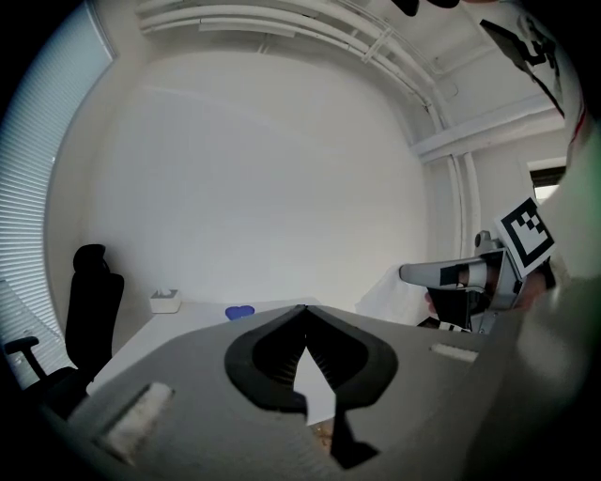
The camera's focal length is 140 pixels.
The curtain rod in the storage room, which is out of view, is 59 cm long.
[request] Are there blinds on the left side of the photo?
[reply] Yes, there are blinds on the left side.
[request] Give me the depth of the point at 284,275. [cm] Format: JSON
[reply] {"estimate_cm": 72.3}
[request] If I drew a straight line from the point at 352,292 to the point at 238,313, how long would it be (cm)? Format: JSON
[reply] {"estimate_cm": 70.7}
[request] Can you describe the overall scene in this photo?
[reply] A wide-angle view from a gripper shows a plain white room with pipes running along the top of the wall. A white table stands ahead with a few items on it, and an office chair sits beside a window with blinds on the left. On the right is another device carrying a square black-and-white marker.
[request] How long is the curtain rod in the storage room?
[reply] The curtain rod in the storage room is 59 cm long.
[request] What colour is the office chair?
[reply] Black
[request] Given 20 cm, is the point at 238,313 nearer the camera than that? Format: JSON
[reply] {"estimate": false}
